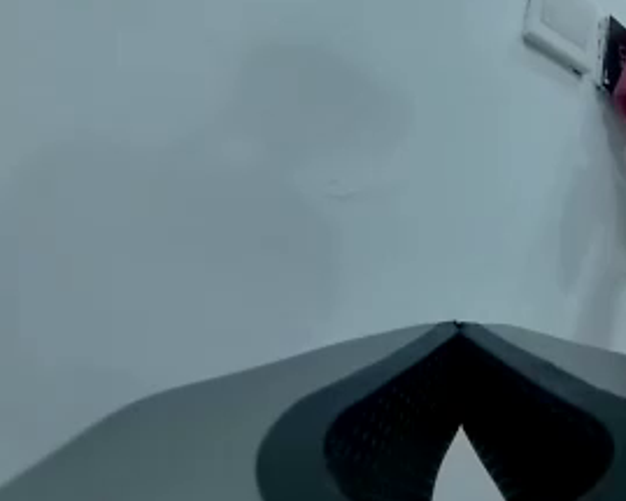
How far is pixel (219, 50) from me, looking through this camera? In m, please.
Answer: 0.200 meters, roughly.
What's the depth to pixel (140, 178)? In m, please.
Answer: The camera is 0.210 meters from pixel (140, 178).
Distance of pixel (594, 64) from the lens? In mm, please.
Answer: Approximately 218 millimeters.
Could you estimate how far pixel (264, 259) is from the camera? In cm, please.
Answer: Depth: 22.6 centimeters.
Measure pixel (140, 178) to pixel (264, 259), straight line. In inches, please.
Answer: Around 3.3 inches.
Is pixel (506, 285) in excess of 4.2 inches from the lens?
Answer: Yes
